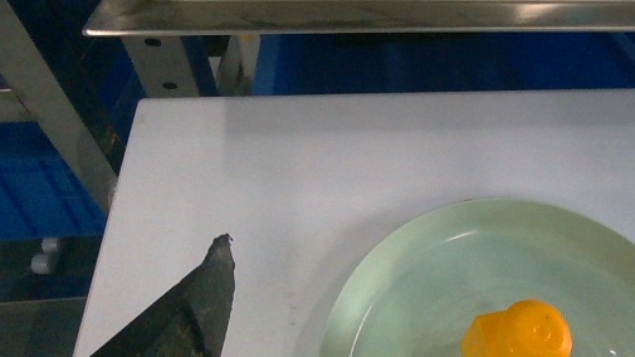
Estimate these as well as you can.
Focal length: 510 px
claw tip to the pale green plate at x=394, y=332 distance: 14.3 centimetres.
